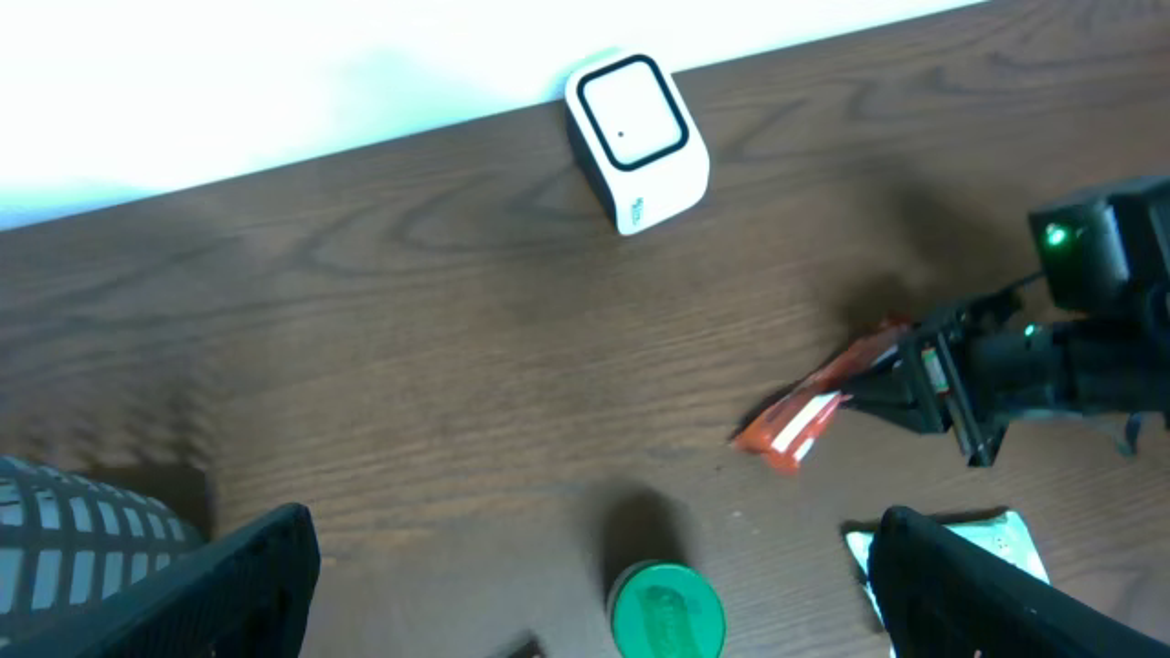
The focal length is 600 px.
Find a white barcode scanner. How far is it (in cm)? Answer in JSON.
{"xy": [640, 148], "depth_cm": 47.3}
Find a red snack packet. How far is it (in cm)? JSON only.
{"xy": [787, 428], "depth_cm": 44.6}
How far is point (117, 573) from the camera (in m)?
0.32
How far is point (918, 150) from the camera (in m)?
0.56
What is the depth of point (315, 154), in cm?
54.5
